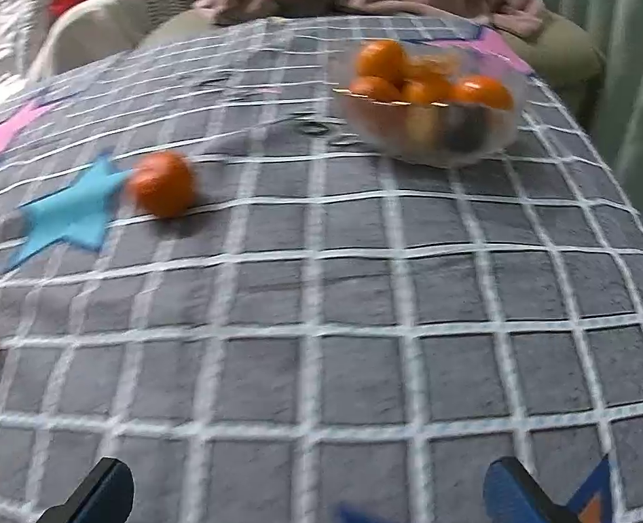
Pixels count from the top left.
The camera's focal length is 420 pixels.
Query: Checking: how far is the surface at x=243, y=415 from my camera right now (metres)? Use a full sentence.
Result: The surface at x=243, y=415 lies at roughly 0.143 m from the camera.
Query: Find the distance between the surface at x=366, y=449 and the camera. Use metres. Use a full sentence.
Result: The distance from the camera to the surface at x=366, y=449 is 0.131 m.
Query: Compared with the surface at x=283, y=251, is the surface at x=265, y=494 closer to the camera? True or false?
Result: True.
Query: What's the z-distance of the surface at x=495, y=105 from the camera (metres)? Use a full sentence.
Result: The depth of the surface at x=495, y=105 is 0.212 m.
